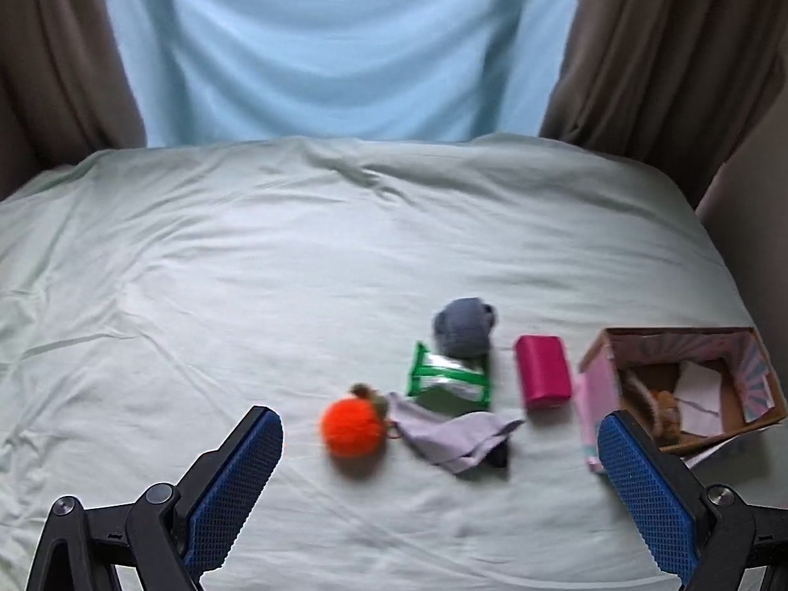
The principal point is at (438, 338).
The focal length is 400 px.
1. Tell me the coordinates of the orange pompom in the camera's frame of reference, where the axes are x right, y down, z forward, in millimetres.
(-103, 137, 452)
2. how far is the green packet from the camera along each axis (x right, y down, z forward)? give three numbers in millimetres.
(8, 99, 524)
